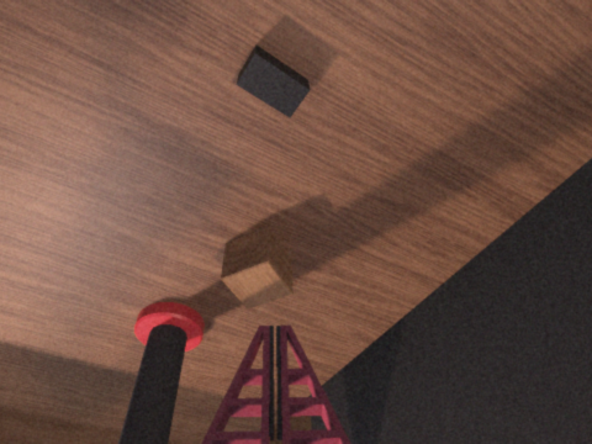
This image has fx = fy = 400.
**How far does the block @ (273, 82) sit from the gripper fingertips?
A. 48.9 centimetres
B. 23.2 centimetres
C. 103.0 centimetres
D. 11.0 centimetres**
B

**In which direction and by how much should the end effector translate sideways to align with the block @ (257, 268)?**
1.9 centimetres to the left

**What's the lateral misalignment of the surface at (28, 231) relative to the jaws?
A. 27.0 centimetres to the left
B. 27.0 centimetres to the right**
A

**Robot self-check: advance 50 centimetres in gripper direction; still short of the block @ (257, 268)?
A. No
B. Yes**
A

**From the jaws, how far left or right is the surface at (278, 305)?**
0.2 centimetres to the right

